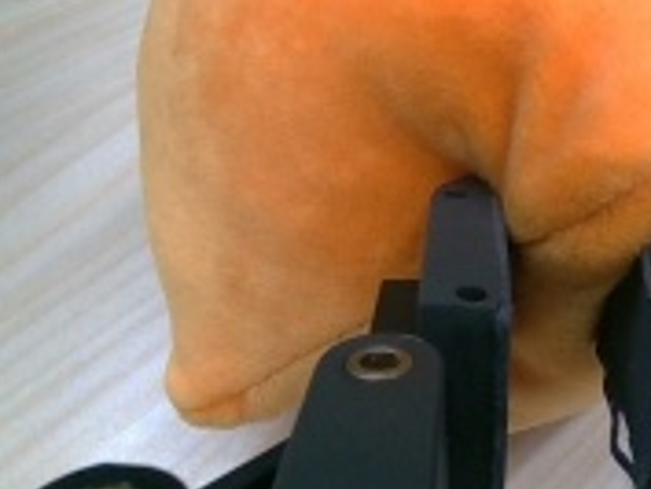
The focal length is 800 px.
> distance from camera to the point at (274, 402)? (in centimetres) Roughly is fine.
The point at (274, 402) sits about 14 centimetres away.
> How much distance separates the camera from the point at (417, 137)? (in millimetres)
It's 97 millimetres away.
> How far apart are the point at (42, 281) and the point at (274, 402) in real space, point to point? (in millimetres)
Approximately 91 millimetres.
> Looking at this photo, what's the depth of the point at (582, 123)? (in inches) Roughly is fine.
Around 3 inches.
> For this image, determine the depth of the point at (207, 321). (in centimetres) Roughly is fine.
That's 14 centimetres.
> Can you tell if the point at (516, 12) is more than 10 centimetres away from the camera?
No.
